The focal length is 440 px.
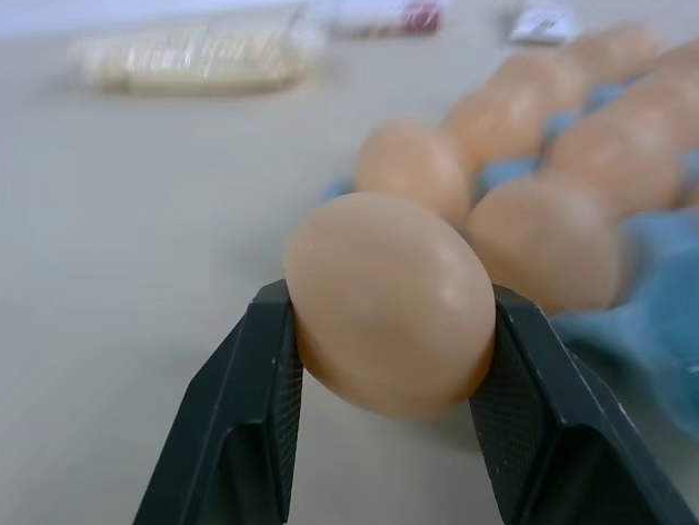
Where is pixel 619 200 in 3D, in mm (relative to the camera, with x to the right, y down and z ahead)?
(80, -18, 128)

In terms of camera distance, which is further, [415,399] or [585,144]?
[585,144]

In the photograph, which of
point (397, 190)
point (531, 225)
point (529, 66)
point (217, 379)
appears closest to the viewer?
point (217, 379)

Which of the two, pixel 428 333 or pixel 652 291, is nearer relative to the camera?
pixel 428 333

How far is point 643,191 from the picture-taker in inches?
5.09

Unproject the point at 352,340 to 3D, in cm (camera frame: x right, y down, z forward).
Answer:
(0.1, 1.3, 7.5)

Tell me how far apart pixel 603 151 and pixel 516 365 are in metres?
0.098

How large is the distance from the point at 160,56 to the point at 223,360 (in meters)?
0.363

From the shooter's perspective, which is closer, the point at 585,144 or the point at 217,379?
the point at 217,379

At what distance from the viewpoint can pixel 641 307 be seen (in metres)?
0.104

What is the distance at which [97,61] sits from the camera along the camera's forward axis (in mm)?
358

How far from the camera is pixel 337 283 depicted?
0.250 ft

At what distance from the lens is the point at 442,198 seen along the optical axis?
139 millimetres

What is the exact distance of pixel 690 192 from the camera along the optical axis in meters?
0.135

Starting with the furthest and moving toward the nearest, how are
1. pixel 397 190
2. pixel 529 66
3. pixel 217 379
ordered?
pixel 529 66
pixel 397 190
pixel 217 379

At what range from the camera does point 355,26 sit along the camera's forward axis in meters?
0.451

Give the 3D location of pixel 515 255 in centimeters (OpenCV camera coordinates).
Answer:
(3.8, -0.2, 10.1)

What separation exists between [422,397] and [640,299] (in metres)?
0.068

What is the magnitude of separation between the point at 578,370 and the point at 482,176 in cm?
10.2

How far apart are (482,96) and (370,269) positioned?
0.391 ft

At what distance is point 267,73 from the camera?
0.331m

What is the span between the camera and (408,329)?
2.84 inches
